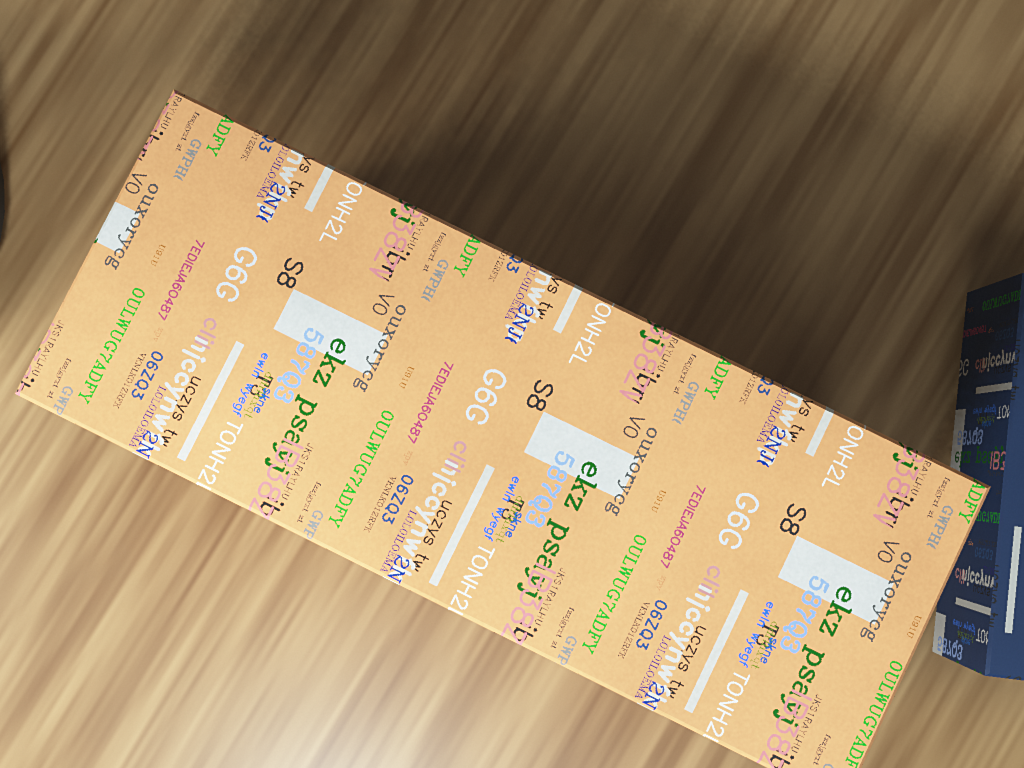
Could you work out the distance between the surface at (932,492) and the box at (505,443)? I need it in m. Roughly is fine.
Answer:
approx 0.08 m
Could you work out the distance between the surface at (510,343) and the surface at (957,241)? I need it in m. Roughly is fine.
Answer:
approx 0.16 m
Could you work out the distance between the surface at (845,464) and the surface at (814,391)? I need it in m. Roughly is fine.
Answer:
approx 0.10 m
Could you work out the distance between the surface at (628,498) and the surface at (1001,571)? I need it in m. Roughly is fine.
Answer:
approx 0.12 m
How much extra distance from the camera does the surface at (1001,571) have compared with the box at (505,443)? I need it in m. Roughly is fine.
Answer:
0.06 m.
